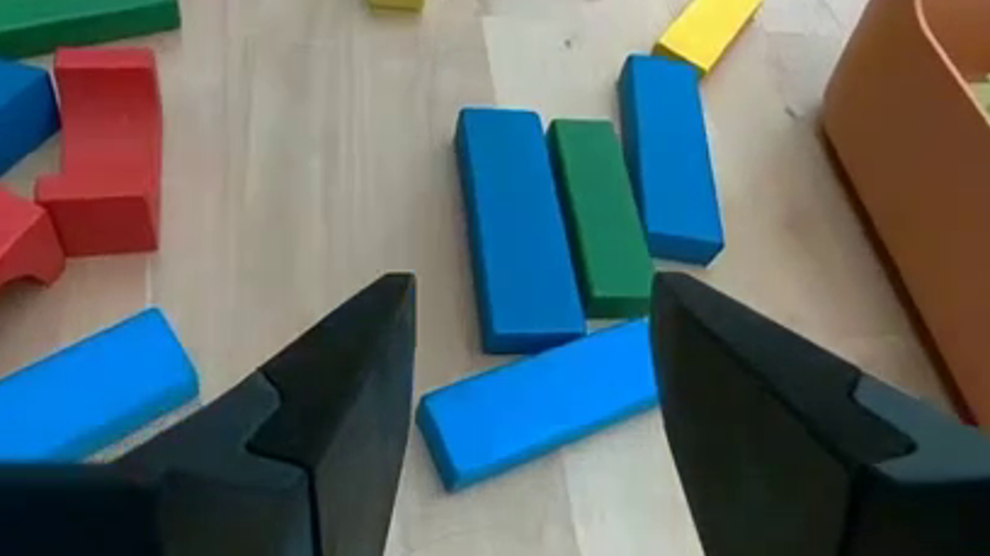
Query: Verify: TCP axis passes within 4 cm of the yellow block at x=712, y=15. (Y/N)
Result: N
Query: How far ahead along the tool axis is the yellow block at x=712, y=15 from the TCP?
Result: 25.0 cm
